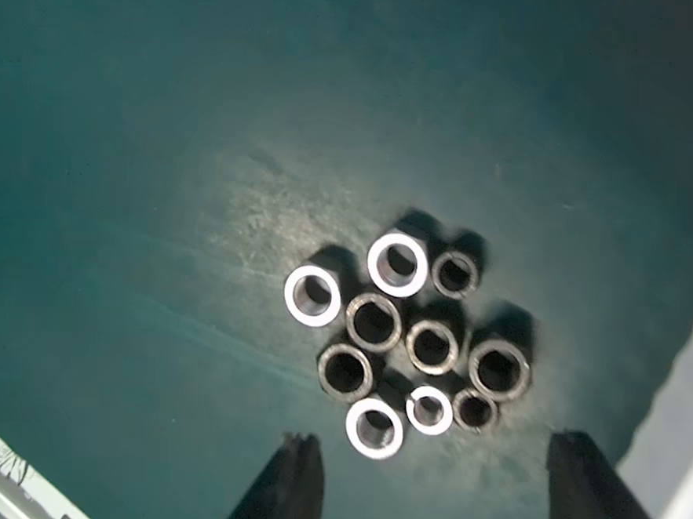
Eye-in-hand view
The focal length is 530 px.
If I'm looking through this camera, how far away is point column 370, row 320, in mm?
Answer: Around 214 mm.
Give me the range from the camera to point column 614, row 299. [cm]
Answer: Around 18.8 cm.
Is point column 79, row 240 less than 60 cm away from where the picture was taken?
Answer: Yes.
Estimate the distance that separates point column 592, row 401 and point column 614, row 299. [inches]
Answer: Around 1.5 in.
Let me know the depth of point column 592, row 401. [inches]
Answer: Around 7.8 in.
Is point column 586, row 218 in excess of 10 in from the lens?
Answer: No.
